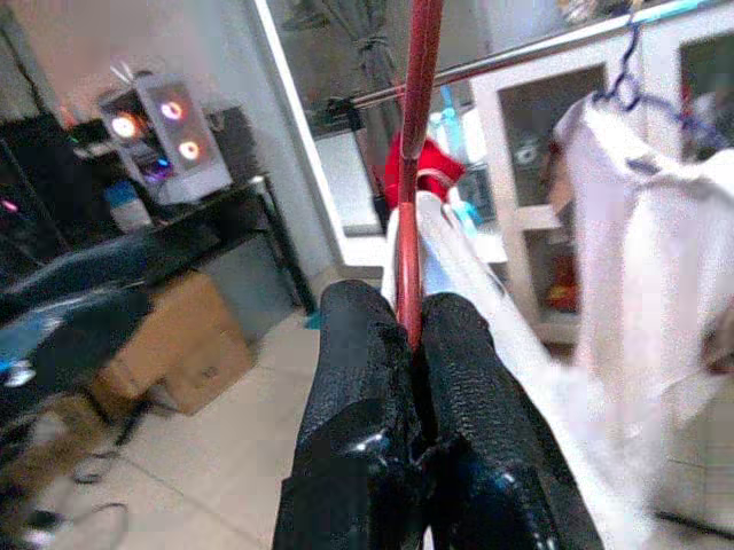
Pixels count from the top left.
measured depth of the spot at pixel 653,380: 23.5 inches
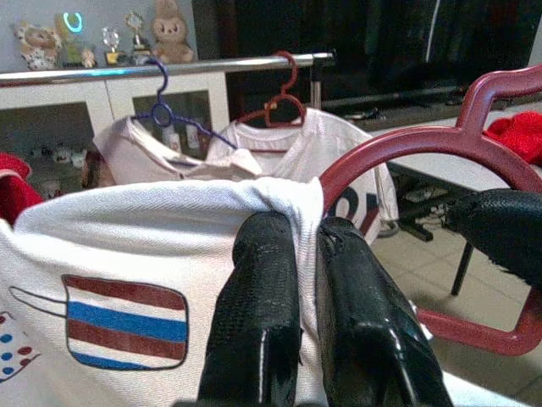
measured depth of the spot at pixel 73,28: 43.7 inches
